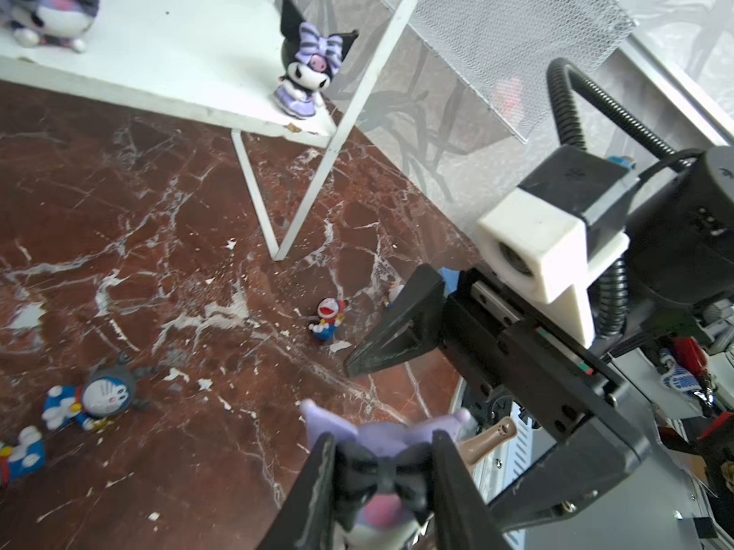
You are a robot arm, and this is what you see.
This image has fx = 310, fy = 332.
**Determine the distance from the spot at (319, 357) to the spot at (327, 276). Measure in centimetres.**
They're about 10.2 centimeters apart.

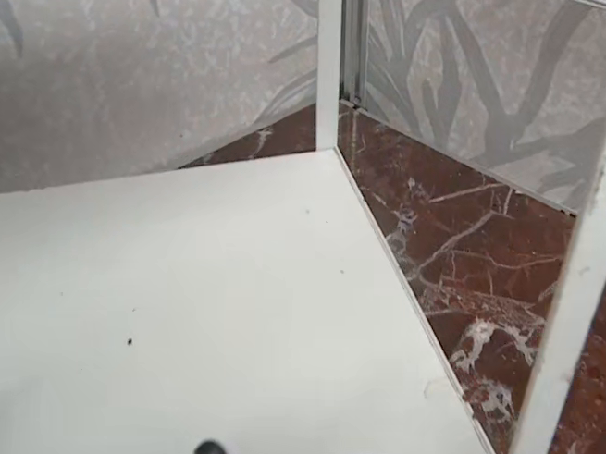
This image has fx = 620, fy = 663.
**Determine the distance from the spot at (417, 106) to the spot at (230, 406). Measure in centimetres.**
They're about 58.4 centimeters apart.

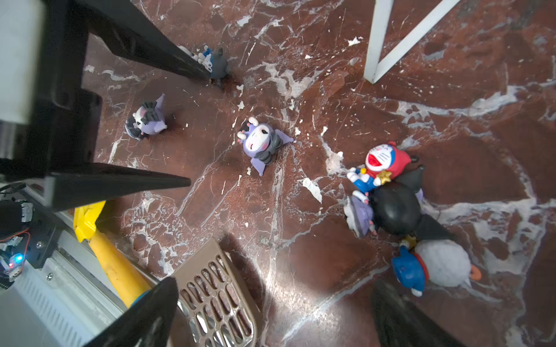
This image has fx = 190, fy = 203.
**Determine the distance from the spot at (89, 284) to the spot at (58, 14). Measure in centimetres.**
They're about 30.8 centimeters apart.

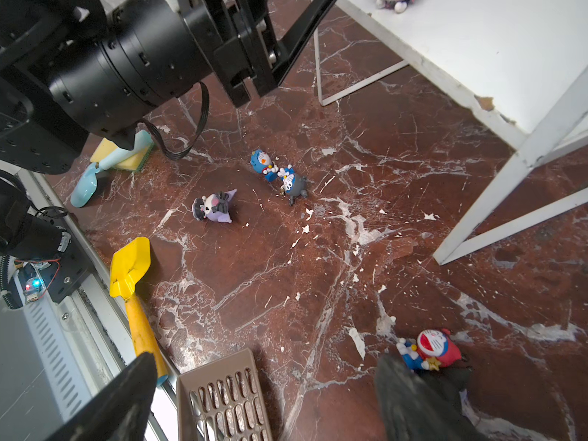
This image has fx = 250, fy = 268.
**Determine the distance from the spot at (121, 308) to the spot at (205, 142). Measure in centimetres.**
They're about 28.9 centimeters apart.

